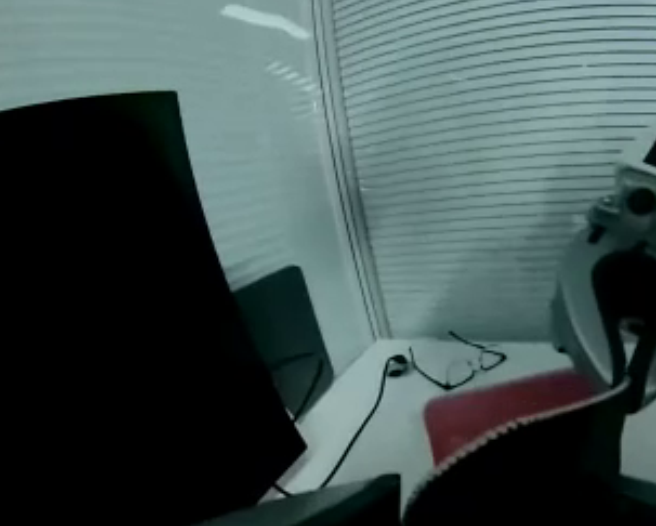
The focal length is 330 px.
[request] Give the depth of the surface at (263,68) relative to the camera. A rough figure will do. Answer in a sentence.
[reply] The camera sees the surface at (263,68) at a depth of 0.62 m.
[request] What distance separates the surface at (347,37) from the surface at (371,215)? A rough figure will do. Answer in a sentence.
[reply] distance from the surface at (347,37) to the surface at (371,215) is roughly 0.41 m
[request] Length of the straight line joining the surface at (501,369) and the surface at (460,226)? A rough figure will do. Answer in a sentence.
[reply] The surface at (501,369) and the surface at (460,226) are 0.32 m apart.
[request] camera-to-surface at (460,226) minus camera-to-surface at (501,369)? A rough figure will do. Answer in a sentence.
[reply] The difference in camera distance, the surface at (460,226) minus the surface at (501,369), is 0.14 m.
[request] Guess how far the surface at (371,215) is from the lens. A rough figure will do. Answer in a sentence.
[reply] The range from the camera to the surface at (371,215) is 0.78 m.
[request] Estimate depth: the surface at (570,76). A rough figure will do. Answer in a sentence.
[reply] The surface at (570,76) has a depth from the camera of 0.46 m.
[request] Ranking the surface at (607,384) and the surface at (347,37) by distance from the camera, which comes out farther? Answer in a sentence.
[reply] Ranking the surface at (607,384) and the surface at (347,37) by depth, the farther comes out as the surface at (347,37).
